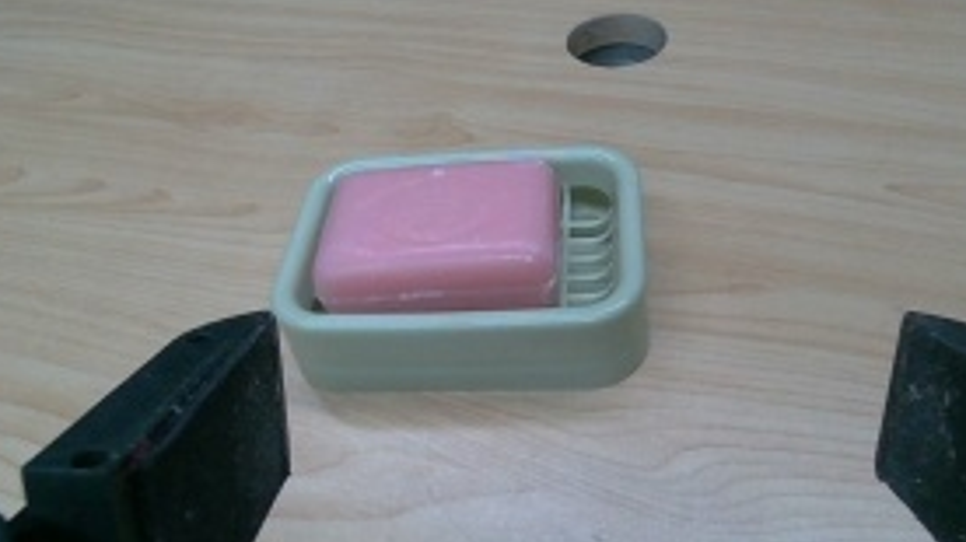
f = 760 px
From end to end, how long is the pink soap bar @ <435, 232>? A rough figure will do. 8 cm
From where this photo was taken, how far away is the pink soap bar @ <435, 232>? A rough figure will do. 24 cm
